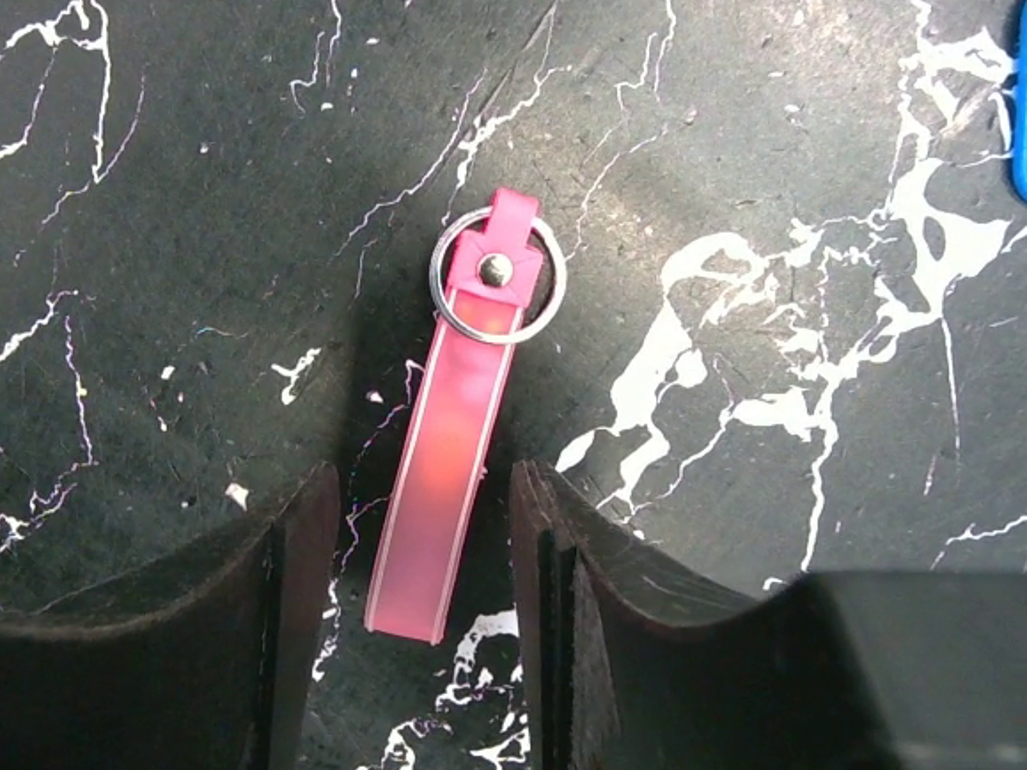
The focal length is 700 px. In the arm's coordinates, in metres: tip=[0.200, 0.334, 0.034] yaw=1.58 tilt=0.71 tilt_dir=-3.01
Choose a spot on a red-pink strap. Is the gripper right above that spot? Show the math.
Red-pink strap: at (465, 375)
Where the gripper would land: (427, 462)
Gap right in the image ≈ 0.008 m
Gap up in the image ≈ 0.019 m
Image right, in the arm's axes = (cos(yaw), sin(yaw)) = (cos(1.58), sin(1.58)) = (-0.009, 1.000)
Image up, in the arm's axes = (-sin(yaw), cos(yaw)) = (-1.000, -0.009)
Move = gap right * image right + gap up * image up = 0.008 * (-0.009, 1.000) + 0.019 * (-1.000, -0.009) = (-0.019, 0.008) m
New position = tip + move = (0.200, 0.334) + (-0.019, 0.008) = (0.181, 0.342) m
Length of the move = sqrt((-0.019)^2 + 0.008^2) = 0.021 m
Lined up (within 0.02 m)? 0.021 >= 0.02, so no
